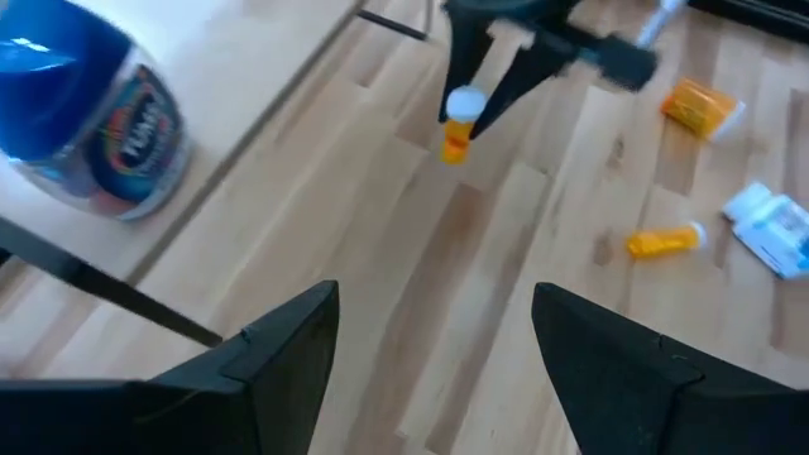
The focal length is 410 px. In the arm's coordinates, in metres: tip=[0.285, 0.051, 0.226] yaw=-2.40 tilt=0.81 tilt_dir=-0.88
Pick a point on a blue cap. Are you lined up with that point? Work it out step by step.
Blue cap: at (63, 49)
Where the gripper would land if lowered vertically: (405, 389)
Error right in the image ≈ -0.136 m
Error up in the image ≈ 0.094 m
Image right, in the arm's axes = (cos(yaw), sin(yaw)) = (cos(-2.40), sin(-2.40)) = (-0.737, -0.675)
Image up, in the arm's axes = (-sin(yaw), cos(yaw)) = (0.675, -0.737)
Move = error right × image right + error up × image up = -0.136 × (-0.737, -0.675) + 0.094 × (0.675, -0.737) = (0.164, 0.023) m
Goal = tip + move = (0.285, 0.051) + (0.164, 0.023) = (0.449, 0.074) m
Distance to move = √(0.164² + 0.023²) = 0.166 m
Lined up (within 0.02 m)? 0.166 ≥ 0.02, so no
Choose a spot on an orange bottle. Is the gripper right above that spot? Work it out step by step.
Orange bottle: at (650, 244)
Where the gripper would land if lowered vertically: (405, 389)
Error right in the image ≈ 0.226 m
Error up in the image ≈ 0.124 m
Image right, in the arm's axes = (cos(yaw), sin(yaw)) = (cos(-2.40), sin(-2.40)) = (-0.737, -0.675)
Image up, in the arm's axes = (-sin(yaw), cos(yaw)) = (0.675, -0.737)
Move = error right × image right + error up × image up = 0.226 × (-0.737, -0.675) + 0.124 × (0.675, -0.737) = (-0.083, -0.244) m
Goal = tip + move = (0.285, 0.051) + (-0.083, -0.244) = (0.202, -0.193) m
Distance to move = √((-0.083)² + (-0.244)²) = 0.258 m
Lined up (within 0.02 m)? 0.258 ≥ 0.02, so no
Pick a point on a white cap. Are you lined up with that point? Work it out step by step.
White cap: at (756, 194)
Where the gripper would land if lowered vertically: (405, 389)
Error right in the image ≈ 0.330 m
Error up in the image ≈ 0.169 m
Image right, in the arm's axes = (cos(yaw), sin(yaw)) = (cos(-2.40), sin(-2.40)) = (-0.737, -0.675)
Image up, in the arm's axes = (-sin(yaw), cos(yaw)) = (0.675, -0.737)
Move = error right × image right + error up × image up = 0.330 × (-0.737, -0.675) + 0.169 × (0.675, -0.737) = (-0.129, -0.347) m
Goal = tip + move = (0.285, 0.051) + (-0.129, -0.347) = (0.156, -0.296) m
Distance to move = √((-0.129)² + (-0.347)²) = 0.370 m
Lined up (within 0.02 m)? 0.370 ≥ 0.02, so no
